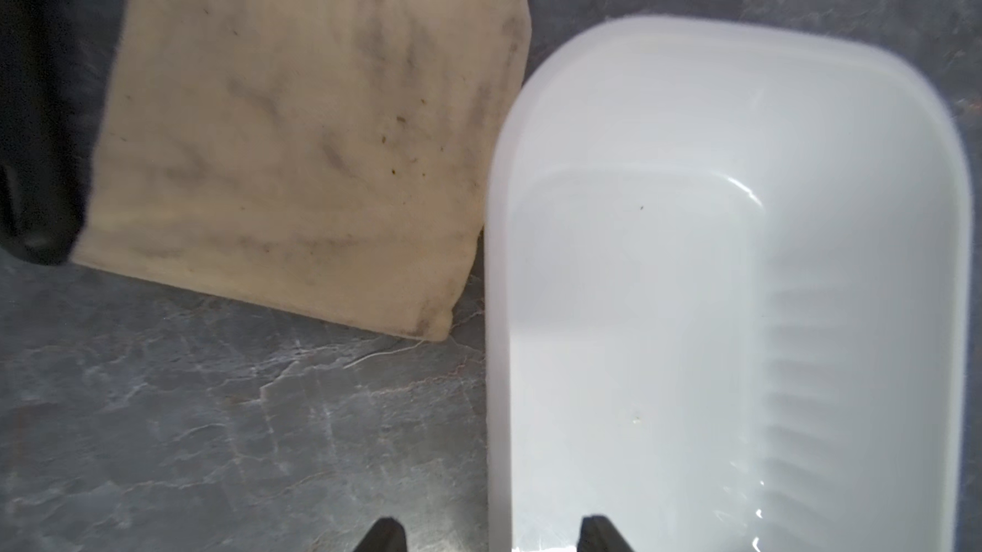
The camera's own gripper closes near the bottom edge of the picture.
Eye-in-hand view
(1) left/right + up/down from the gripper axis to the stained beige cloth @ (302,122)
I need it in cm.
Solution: 6.7 centimetres to the left, 8.9 centimetres up
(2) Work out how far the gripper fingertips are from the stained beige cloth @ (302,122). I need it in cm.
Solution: 14.4 centimetres
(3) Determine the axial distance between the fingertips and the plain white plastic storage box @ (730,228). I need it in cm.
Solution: 11.0 centimetres
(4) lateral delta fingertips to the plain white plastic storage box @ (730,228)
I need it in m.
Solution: 0.113 metres to the right
